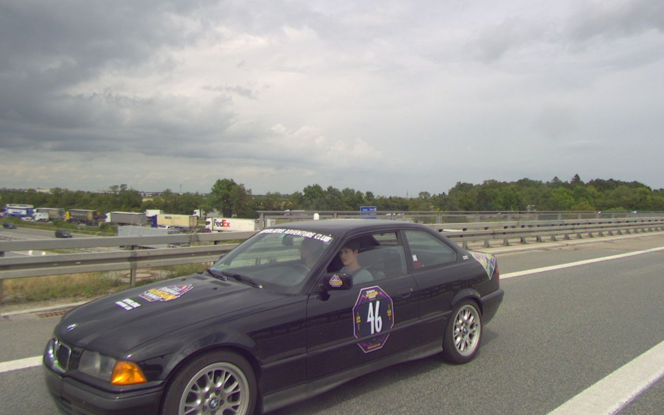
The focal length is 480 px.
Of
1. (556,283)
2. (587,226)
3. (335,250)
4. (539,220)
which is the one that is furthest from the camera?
(587,226)

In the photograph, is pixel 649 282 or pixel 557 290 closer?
pixel 557 290

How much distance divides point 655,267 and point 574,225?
8.97m

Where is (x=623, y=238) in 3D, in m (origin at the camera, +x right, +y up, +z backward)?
(12.92, -1.34, -21.91)

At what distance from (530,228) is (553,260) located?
483 cm

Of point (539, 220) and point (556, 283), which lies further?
point (539, 220)

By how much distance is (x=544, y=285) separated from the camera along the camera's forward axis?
29.7 feet

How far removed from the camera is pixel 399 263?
17.1ft

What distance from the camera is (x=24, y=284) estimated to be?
821cm

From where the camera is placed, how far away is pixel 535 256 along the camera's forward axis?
1403 cm

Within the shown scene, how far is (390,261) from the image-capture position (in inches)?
214

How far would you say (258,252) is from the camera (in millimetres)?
4695

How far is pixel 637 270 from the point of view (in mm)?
11226

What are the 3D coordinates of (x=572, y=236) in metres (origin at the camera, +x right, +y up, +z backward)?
(10.14, -1.19, -20.77)

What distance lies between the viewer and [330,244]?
4.96 m

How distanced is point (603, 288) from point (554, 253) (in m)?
6.47

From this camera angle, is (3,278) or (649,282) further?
(649,282)

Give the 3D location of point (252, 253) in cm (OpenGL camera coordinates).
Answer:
(-77, -43, -462)

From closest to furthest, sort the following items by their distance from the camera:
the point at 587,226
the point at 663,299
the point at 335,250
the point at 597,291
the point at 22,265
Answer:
the point at 335,250, the point at 22,265, the point at 663,299, the point at 597,291, the point at 587,226

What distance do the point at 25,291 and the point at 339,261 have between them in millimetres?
5634

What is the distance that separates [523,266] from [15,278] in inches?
421

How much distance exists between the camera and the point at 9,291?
7.61 m

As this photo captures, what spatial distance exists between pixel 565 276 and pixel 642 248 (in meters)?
8.72
